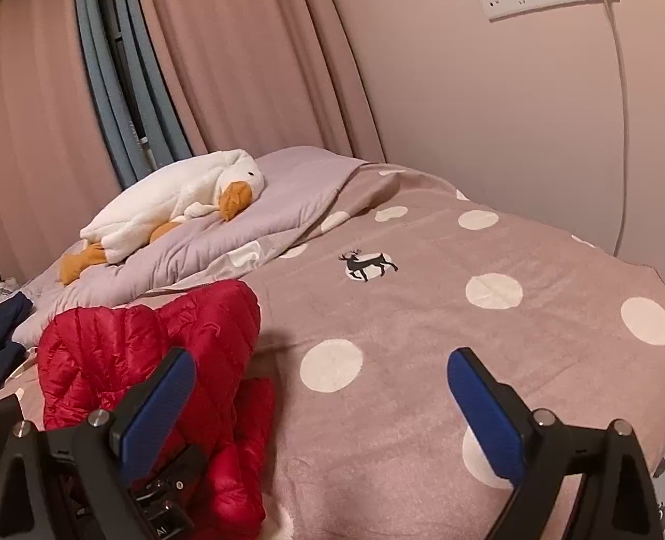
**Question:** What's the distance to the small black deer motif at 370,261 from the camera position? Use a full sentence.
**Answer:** In camera coordinates, the small black deer motif at 370,261 has a depth of 46.0 centimeters.

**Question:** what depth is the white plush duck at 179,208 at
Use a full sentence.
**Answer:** The white plush duck at 179,208 is at a depth of 75.3 centimeters.

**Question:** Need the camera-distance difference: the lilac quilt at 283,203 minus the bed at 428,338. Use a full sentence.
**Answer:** The lilac quilt at 283,203 sits deeper in the scene than the bed at 428,338, by 40.1 centimeters.

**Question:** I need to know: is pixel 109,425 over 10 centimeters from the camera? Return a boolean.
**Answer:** False

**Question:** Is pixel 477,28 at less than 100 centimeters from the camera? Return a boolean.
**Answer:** True

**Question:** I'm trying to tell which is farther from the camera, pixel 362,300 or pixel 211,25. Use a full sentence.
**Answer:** Looking at pixel 362,300 and pixel 211,25, the one further back is pixel 211,25.

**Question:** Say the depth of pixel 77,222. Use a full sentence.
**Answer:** Seen from the camera, pixel 77,222 lies at a depth of 115.8 centimeters.

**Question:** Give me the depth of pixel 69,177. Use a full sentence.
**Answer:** Relative to the camera, pixel 69,177 sits at a depth of 107.3 centimeters.

